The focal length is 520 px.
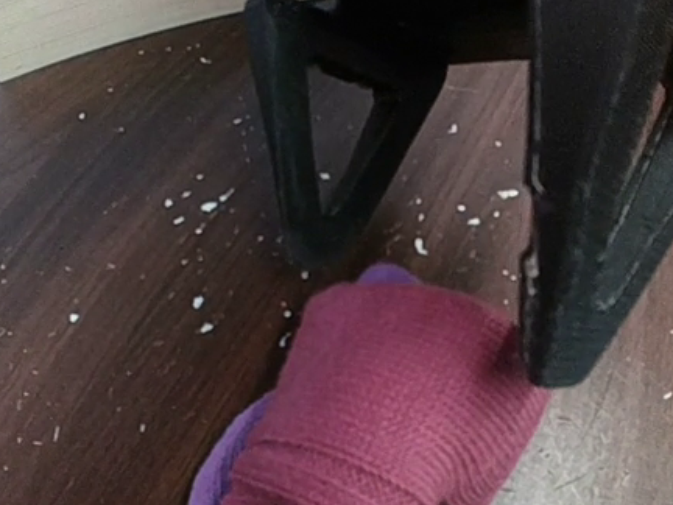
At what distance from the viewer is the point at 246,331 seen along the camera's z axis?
154 mm

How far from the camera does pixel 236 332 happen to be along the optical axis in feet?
0.502

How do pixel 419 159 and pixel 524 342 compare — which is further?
pixel 419 159

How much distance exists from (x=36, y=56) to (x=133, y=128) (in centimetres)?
9.5

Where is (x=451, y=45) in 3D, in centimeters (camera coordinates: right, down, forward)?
(3.3, -6.1, 14.3)

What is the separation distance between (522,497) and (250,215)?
0.413 feet

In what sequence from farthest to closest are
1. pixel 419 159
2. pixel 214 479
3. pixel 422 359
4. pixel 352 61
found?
pixel 419 159, pixel 352 61, pixel 214 479, pixel 422 359

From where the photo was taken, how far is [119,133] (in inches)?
8.22

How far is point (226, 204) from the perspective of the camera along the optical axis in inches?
7.24

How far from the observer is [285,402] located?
9.7cm

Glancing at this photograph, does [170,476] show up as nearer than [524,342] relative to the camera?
No

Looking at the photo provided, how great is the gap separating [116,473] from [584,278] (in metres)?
0.123

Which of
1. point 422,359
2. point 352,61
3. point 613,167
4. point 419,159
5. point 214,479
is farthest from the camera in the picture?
point 419,159

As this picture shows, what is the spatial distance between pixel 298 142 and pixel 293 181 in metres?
0.011

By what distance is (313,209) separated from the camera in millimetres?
146

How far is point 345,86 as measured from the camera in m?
0.232

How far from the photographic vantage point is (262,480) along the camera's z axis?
85mm

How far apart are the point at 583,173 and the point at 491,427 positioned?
0.052 metres

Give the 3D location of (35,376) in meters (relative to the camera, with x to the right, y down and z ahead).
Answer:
(-0.093, 0.037, 0.140)

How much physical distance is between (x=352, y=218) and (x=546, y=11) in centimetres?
10.0

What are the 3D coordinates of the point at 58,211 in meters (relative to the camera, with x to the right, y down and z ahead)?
(-0.106, -0.016, 0.180)

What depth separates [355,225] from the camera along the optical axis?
15.5cm

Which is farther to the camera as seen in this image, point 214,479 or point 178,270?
point 178,270
